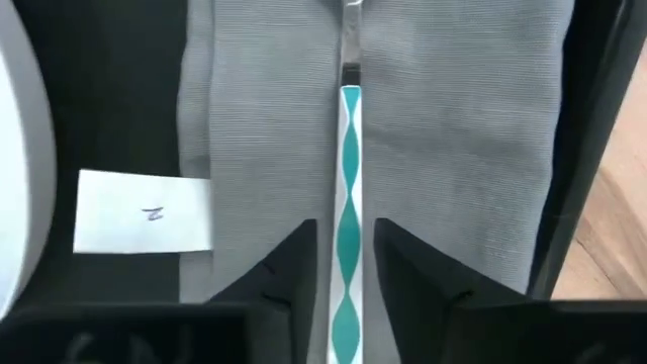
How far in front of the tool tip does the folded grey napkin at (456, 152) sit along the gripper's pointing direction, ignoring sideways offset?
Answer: Roughly 1.5 cm
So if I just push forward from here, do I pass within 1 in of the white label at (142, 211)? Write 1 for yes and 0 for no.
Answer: 0
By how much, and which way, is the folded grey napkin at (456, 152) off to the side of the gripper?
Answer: Right 3.6 cm
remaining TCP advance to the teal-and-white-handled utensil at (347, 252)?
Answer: Roughly 0.6 cm
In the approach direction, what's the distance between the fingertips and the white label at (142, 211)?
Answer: Roughly 0.5 cm
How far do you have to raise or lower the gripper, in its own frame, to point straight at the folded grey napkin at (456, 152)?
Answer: Up 2.5 cm
